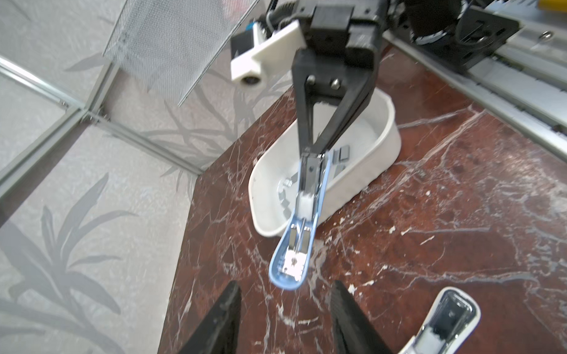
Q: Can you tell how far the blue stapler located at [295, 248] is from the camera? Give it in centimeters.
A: 15.9 cm
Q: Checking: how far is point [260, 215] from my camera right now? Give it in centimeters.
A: 33.7 cm
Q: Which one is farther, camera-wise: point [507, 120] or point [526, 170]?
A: point [507, 120]
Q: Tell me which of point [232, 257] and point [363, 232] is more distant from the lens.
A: point [232, 257]
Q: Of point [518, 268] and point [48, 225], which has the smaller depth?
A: point [518, 268]
